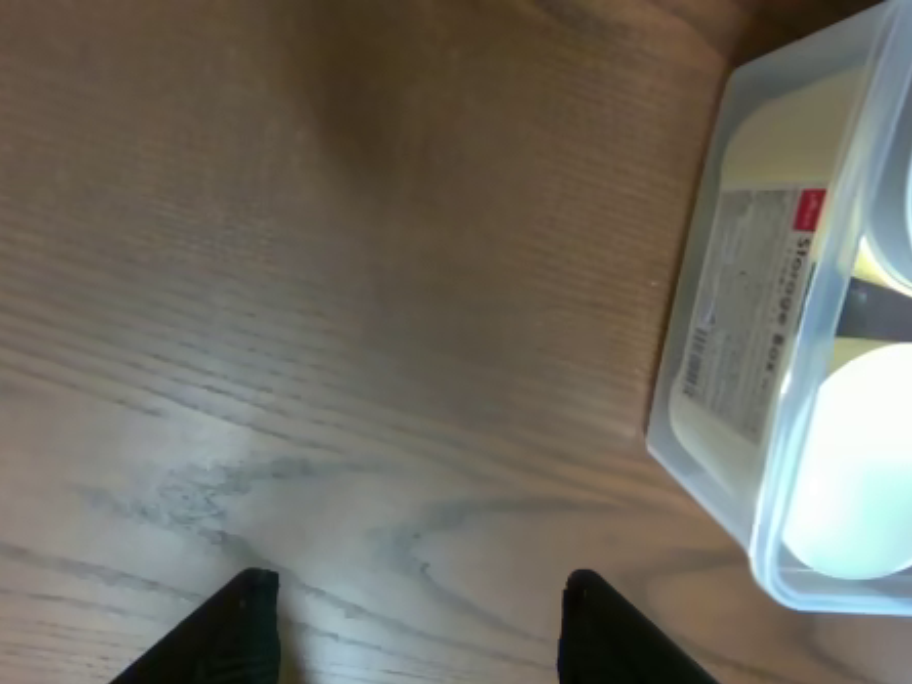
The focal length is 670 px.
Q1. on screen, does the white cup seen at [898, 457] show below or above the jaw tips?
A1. In the picture, the white cup seen at [898, 457] is above the jaw tips.

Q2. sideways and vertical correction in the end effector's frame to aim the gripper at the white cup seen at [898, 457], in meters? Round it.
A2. Move 0.15 m right and 0.04 m down.

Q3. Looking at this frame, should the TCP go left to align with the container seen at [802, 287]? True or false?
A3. False

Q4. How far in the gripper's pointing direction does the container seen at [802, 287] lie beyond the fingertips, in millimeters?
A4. 103 mm ahead.

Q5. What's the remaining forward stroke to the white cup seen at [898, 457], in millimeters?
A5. About 101 mm.

